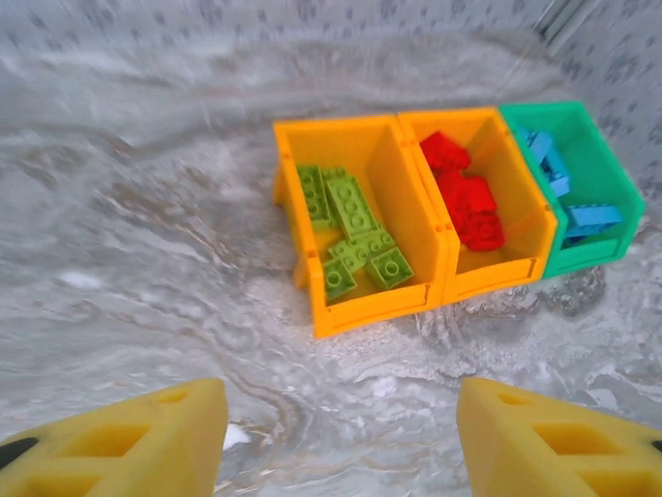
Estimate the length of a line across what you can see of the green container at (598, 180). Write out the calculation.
Actual span: about 18.3 cm
Edges: (558, 102), (600, 263)
Span in the image = sqrt((600 - 558)^2 + (263 - 102)^2) = 166 px
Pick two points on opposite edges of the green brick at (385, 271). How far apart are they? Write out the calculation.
Actual span: about 3.7 cm
Edges: (372, 280), (405, 259)
Span in the image = sqrt((405 - 372)^2 + (280 - 259)^2) = 39 px
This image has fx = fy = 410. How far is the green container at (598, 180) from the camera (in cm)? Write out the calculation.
Distance = focal length * actual span / span in the image = 410 * 18.3 / 166 = 45.2 cm
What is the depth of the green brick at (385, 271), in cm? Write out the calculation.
Distance = focal length * actual span / span in the image = 410 * 3.7 / 39 = 38.9 cm
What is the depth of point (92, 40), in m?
0.43
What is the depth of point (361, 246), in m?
0.39
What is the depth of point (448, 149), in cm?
41.4
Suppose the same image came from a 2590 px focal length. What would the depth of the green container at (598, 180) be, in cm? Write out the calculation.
Distance = focal length * actual span / span in the image = 2590 * 18.3 / 166 = 285.5 cm
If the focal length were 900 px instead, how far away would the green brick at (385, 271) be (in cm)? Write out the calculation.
Distance = focal length * actual span / span in the image = 900 * 3.7 / 39 = 85.4 cm
